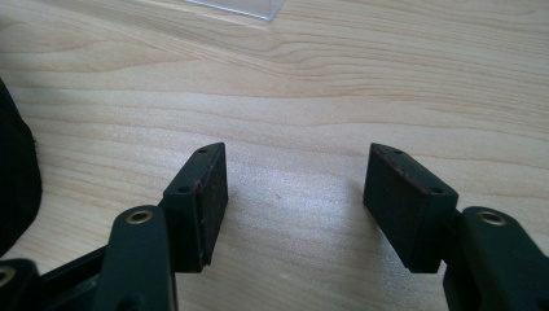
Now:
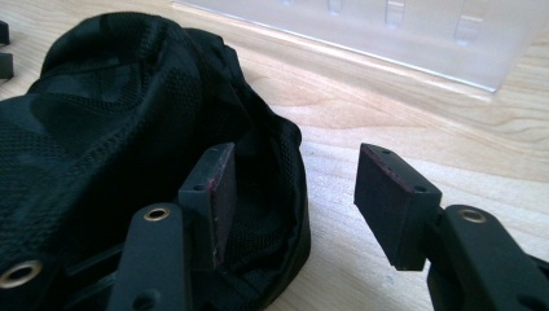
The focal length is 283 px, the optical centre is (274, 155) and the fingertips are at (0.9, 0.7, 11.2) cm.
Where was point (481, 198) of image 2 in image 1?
[242, 121]
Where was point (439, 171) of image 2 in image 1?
[205, 101]
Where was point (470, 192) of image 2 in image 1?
[233, 117]
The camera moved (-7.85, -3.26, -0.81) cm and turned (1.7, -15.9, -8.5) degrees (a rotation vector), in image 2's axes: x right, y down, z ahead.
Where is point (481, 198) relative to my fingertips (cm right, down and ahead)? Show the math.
Same point in image 1: (242, 121)
Lens distortion: small
Without the rotation = (242, 121) rotated by (-1.7, 15.9, 8.5) degrees = (326, 131)
Parallax in x = 326 - 481 = -155 px
Pixels from centre = 326 - 274 = 52 px
Depth = (focal length * move right - pixels from centre * move ahead) / parallax = (283 * (-7.85) - 52 * (-0.81)) / (-155) = (-2221.55 - (-42.12)) / (-155) = -2179.43 / (-155) = 14.1 cm
Right of the camera: about 10.5 cm
Down from the camera: about 2.2 cm
Offset = (right, down, depth) - fingertips = (10.5, 2.2, 14.1) - (0.9, 0.7, 11.2) = (9.6, 1.5, 2.9) cm
If I closed now, would that point be between the fingertips? no
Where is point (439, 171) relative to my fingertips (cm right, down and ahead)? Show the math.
Same point in image 1: (205, 101)
Lens distortion: small
Without the rotation = (205, 101) rotated by (-1.7, 15.9, 8.5) degrees = (293, 107)
Parallax in x = 293 - 439 = -146 px
Pixels from centre = 293 - 274 = 19 px
Depth = (focal length * move right - pixels from centre * move ahead) / parallax = (283 * (-7.85) - 19 * (-0.81)) / (-146) = (-2221.55 - (-15.39)) / (-146) = -2206.16 / (-146) = 15.1 cm
Right of the camera = (x - centre x) * depth / focal length = (439 - 274) * 15.1 / 283 = 8.8 cm
Down from the camera = (y - centre y) * depth / focal length = (171 - 155) * 15.1 / 283 = 0.9 cm
Offset = (right, down, depth) - fingertips = (8.8, 0.9, 15.1) - (0.9, 0.7, 11.2) = (7.9, 0.2, 3.9) cm
If I closed now, would that point be between the fingertips? no
